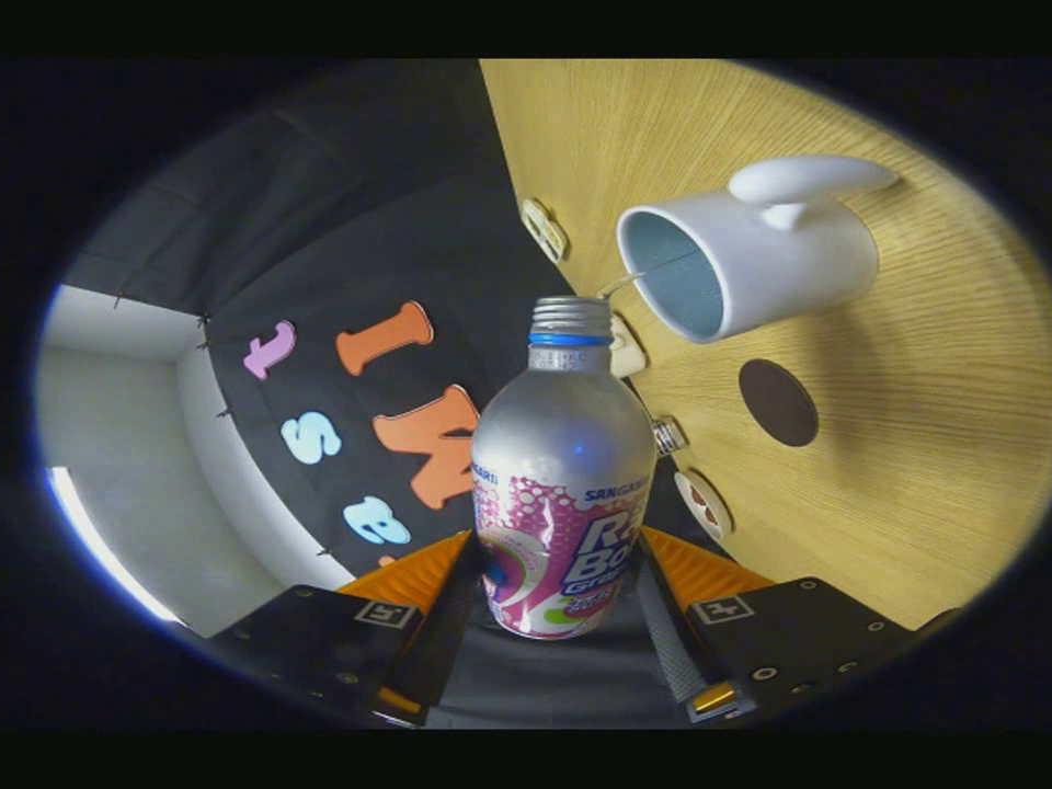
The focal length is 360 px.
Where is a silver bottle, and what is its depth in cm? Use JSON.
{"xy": [561, 439], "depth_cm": 9.7}
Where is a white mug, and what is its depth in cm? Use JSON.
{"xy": [766, 250], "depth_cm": 7.2}
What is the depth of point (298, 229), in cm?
72.0
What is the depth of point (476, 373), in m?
0.891
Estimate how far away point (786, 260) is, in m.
0.072
